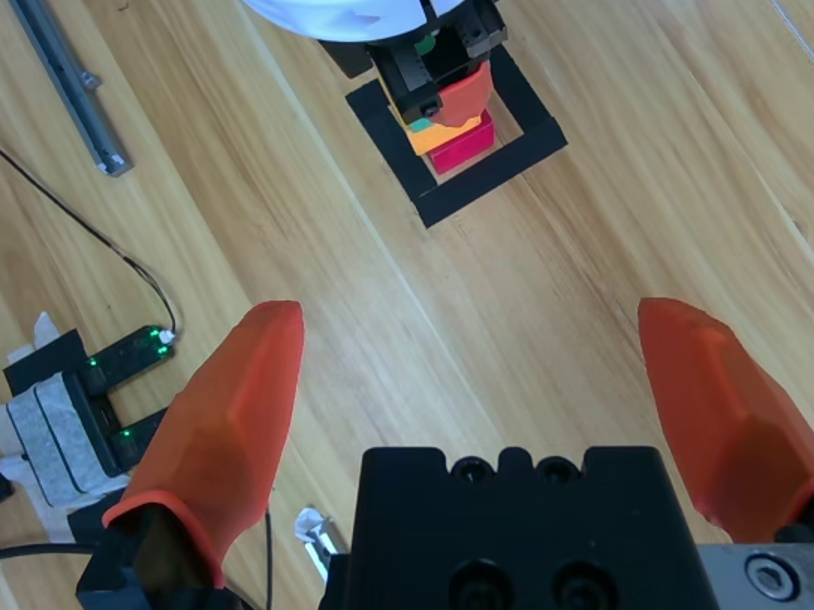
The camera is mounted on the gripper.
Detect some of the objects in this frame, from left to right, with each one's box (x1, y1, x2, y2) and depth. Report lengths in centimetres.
1. black electronic device: [4, 326, 175, 477], 35.7 cm
2. black square frame: [347, 46, 567, 229], 36.4 cm
3. orange block: [406, 115, 482, 155], 31.5 cm
4. red block: [428, 111, 495, 175], 34.4 cm

